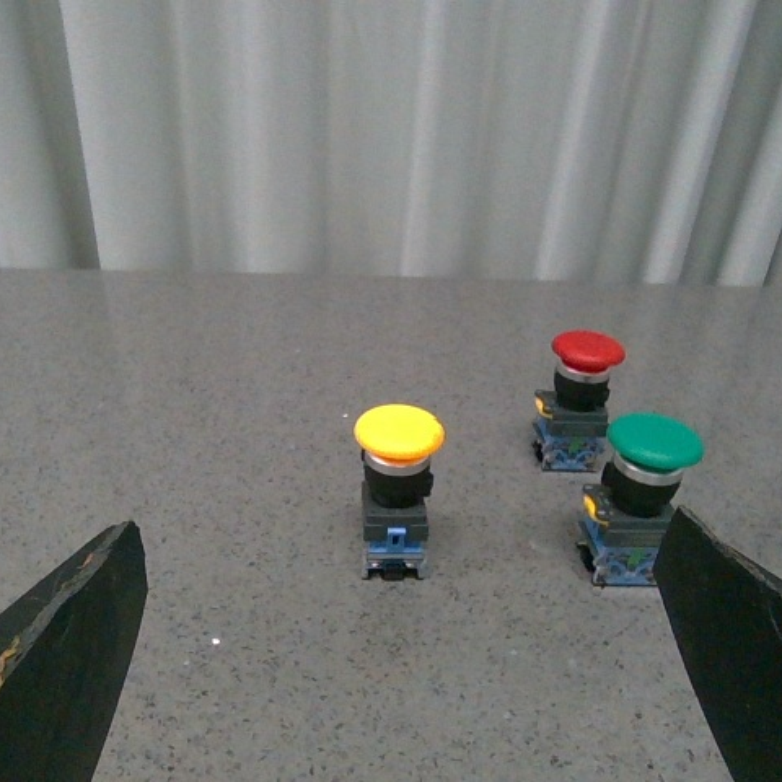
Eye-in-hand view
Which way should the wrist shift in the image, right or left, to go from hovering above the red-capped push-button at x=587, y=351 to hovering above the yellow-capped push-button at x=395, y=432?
left
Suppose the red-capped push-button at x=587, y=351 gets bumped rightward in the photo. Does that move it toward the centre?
no
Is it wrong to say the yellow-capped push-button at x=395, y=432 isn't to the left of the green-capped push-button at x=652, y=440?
yes
